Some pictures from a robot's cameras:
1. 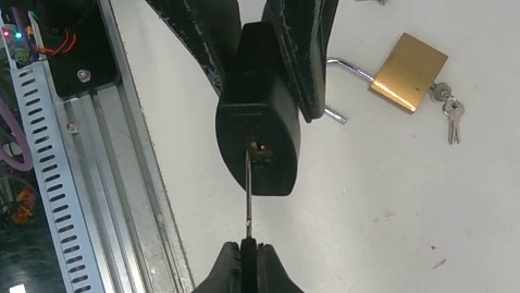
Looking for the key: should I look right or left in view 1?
right
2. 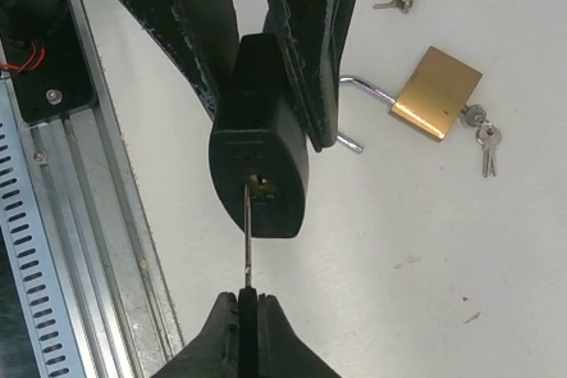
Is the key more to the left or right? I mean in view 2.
right
